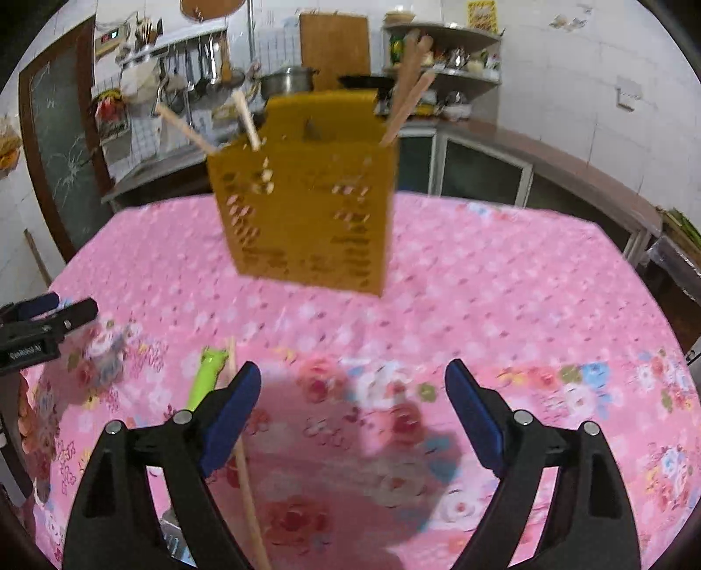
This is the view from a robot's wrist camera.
Does pixel (402, 313) fall at a range of less than 0.1 m from the camera? Write 1 for yes and 0 for no. 0
what depth is pixel (478, 326) at 0.206 m
What's the length of the vector from pixel (377, 168) to pixel (515, 247)? 0.231 m
